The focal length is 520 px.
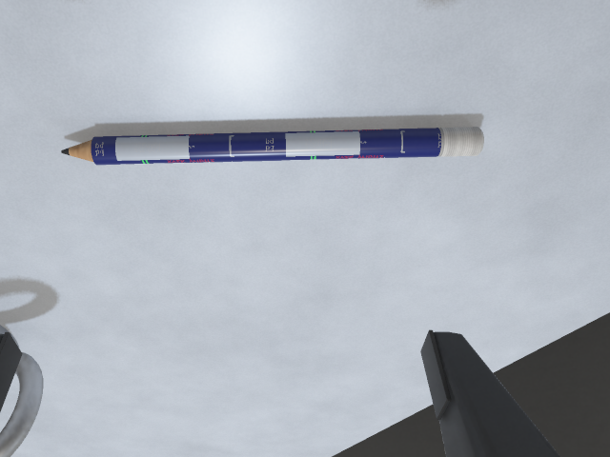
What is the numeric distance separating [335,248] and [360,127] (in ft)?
0.207

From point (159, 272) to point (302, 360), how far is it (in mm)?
103

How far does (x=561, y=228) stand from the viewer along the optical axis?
21.8 cm

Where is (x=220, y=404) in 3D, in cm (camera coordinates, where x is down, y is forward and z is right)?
(11.3, 32.8, -5.4)

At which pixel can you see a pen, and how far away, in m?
[280,146], 0.171 m

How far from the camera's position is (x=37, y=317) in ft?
0.830

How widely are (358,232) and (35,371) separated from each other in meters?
0.160

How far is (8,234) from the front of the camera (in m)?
0.209

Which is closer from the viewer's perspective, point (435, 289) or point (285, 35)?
point (285, 35)

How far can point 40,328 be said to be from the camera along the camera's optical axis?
26.1 centimetres

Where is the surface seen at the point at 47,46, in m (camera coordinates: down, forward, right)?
(-0.055, 0.151, -0.077)

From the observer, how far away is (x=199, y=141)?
0.171 metres

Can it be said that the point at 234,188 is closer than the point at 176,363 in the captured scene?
Yes

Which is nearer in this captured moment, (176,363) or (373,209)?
(373,209)

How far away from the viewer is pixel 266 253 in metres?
0.224

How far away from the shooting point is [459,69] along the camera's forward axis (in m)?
0.164

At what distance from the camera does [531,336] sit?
0.279m

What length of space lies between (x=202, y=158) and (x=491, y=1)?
0.099 metres
